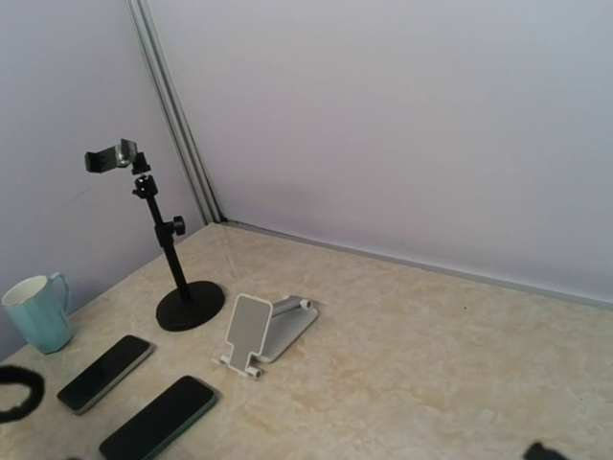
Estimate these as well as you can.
camera to the point at (276, 79) distance pls
Answer:
about 29.9 inches
camera to the point at (434, 408) distance pls
Answer:
about 18.8 inches
camera to the point at (191, 63) distance pls
Answer:
about 34.9 inches
camera to the point at (434, 55) distance pls
Answer:
about 21.9 inches
camera to the point at (80, 49) distance pls
Answer:
about 32.6 inches
camera to the point at (176, 60) distance pls
Answer:
about 35.9 inches
